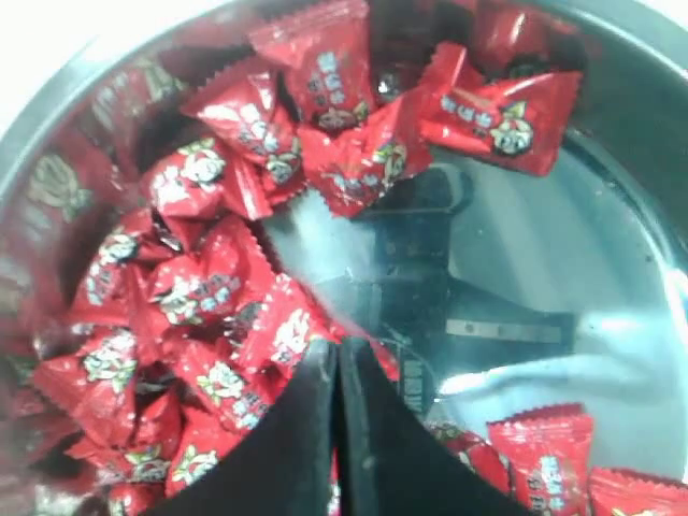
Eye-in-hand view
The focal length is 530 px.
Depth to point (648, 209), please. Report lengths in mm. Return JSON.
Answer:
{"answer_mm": 142}
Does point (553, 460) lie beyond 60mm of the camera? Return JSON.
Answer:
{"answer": true}
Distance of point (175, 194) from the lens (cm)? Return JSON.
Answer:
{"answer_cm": 14.1}
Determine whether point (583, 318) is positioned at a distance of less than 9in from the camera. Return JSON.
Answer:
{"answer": true}
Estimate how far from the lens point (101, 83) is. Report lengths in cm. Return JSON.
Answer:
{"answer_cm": 12.7}
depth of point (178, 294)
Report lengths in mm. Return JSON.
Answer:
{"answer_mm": 147}
